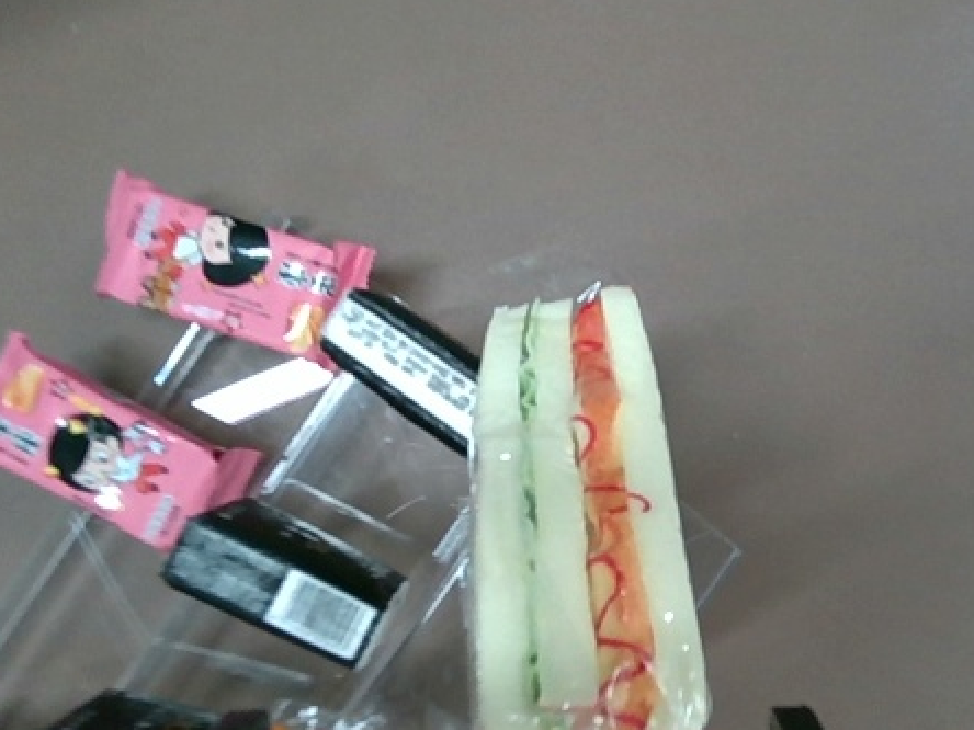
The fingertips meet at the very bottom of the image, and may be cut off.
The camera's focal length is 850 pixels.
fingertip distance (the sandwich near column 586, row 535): 6.1 centimeters
